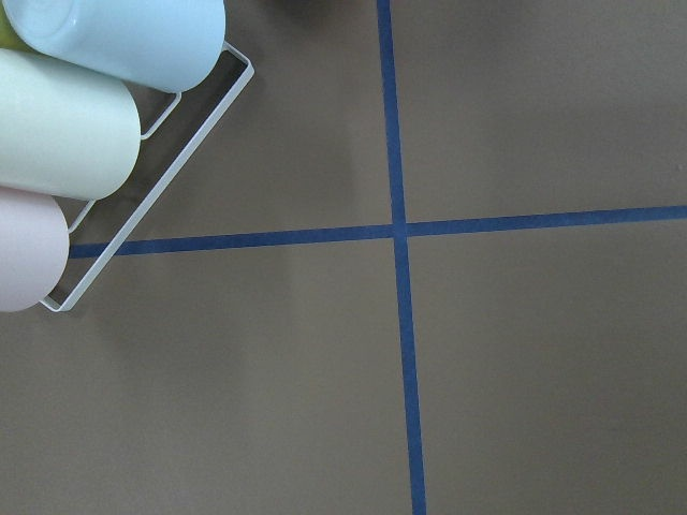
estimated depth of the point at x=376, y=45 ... 367 millimetres
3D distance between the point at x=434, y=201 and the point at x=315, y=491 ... 225 millimetres
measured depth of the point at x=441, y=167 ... 363 millimetres
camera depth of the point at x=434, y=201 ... 362 millimetres
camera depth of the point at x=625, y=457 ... 354 millimetres
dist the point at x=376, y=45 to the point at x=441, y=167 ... 102 millimetres
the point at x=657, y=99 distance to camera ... 363 millimetres
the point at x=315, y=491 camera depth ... 355 millimetres
